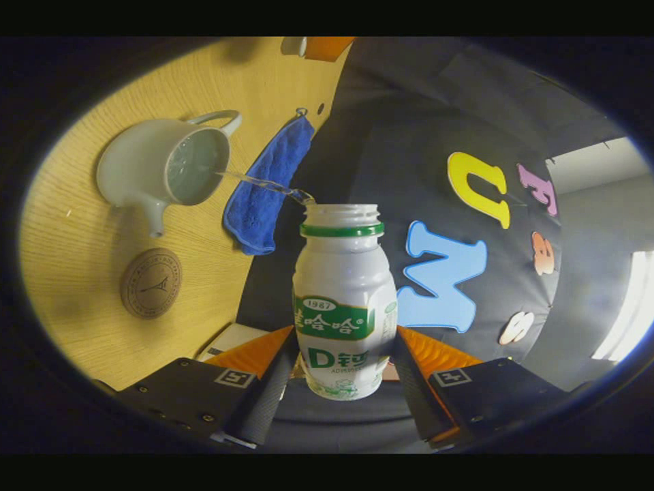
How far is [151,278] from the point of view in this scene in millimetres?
185

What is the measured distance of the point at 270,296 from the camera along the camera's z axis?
19.63 inches

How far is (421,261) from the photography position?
0.540 meters

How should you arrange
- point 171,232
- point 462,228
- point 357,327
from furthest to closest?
point 462,228
point 171,232
point 357,327

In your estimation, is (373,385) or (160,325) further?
(160,325)

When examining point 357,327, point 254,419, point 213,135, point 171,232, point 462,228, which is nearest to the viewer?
point 254,419

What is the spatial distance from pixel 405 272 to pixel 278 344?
47.3cm

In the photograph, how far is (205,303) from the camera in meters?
0.321

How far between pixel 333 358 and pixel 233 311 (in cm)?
41.9

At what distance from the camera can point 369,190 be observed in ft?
2.035

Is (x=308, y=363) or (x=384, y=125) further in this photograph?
(x=384, y=125)

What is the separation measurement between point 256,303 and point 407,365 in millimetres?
454

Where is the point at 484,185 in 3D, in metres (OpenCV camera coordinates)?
(0.550, -0.256, 0.627)

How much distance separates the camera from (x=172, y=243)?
0.216 meters

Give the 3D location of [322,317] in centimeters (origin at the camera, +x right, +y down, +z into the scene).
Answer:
(-0.2, 3.9, 10.2)

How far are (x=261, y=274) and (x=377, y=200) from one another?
1.237ft

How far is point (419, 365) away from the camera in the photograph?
0.086 meters

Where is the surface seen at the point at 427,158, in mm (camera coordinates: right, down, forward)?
(346, -351, 674)

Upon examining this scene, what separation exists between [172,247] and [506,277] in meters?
0.839

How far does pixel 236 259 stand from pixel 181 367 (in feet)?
1.205

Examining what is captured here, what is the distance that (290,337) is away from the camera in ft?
0.411

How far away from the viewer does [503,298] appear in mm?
530

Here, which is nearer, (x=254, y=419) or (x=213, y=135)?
(x=254, y=419)
